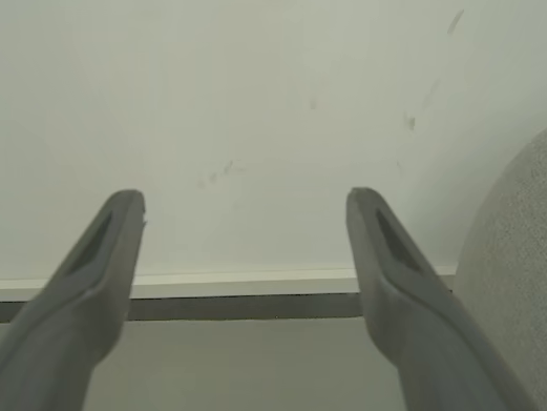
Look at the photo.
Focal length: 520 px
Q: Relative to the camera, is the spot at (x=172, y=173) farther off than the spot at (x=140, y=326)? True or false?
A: False
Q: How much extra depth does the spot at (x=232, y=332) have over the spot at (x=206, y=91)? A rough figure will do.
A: 6 in
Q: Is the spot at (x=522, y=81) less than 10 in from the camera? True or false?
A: False
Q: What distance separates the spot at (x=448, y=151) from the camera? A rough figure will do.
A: 19 in
